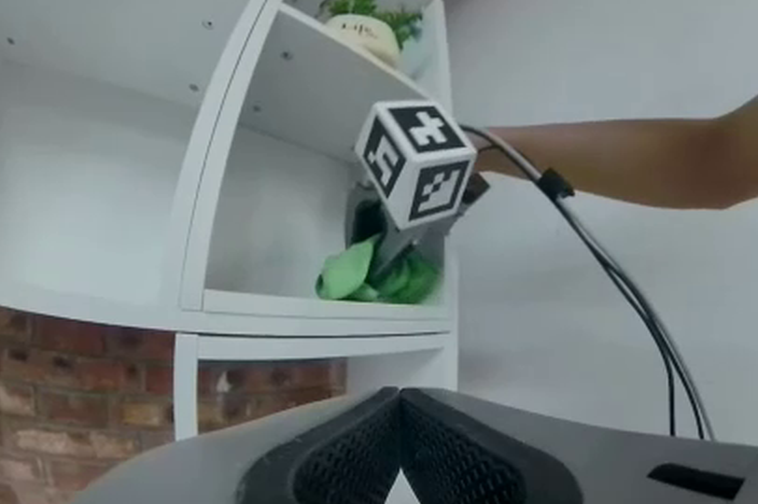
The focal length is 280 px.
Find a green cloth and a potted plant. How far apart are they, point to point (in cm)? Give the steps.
Green cloth: at (411, 280), depth ≈ 33.0 cm
Potted plant: at (378, 30), depth ≈ 32.1 cm
Difference in the image plane ≈ 33.2 cm
Depth difference = 33.0 − 32.1 = 0.9 cm
Total distance = √(difference in the image plane² + depth difference²) = √(33.2² + 0.9²) = 33.2 cm
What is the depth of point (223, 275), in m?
0.389
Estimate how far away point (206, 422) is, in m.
0.380
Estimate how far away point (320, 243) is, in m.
0.506
